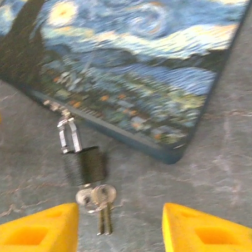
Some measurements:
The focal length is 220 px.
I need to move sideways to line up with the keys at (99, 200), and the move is 2 centimeters to the left.
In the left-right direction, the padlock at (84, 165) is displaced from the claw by 3 centimeters to the left.
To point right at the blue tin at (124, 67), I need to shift 0 centimeters to the right and 5 centimeters up.
